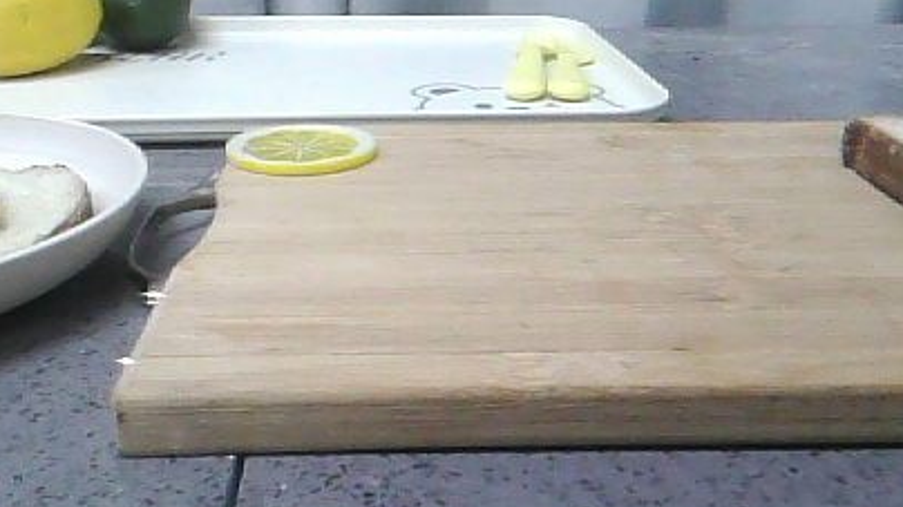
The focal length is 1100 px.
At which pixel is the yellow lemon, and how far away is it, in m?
(12, 16), 0.586 m
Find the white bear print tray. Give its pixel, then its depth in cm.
(510, 81), 56.7 cm
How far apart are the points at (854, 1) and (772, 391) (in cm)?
65.2
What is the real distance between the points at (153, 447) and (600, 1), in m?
0.64
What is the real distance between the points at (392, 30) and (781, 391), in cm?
53.3
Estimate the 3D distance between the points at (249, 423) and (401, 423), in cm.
3.5
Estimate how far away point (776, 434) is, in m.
0.26
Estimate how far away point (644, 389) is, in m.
0.26
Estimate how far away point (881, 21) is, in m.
0.81
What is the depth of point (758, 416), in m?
0.26
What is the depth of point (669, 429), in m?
0.26
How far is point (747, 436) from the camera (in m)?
0.26
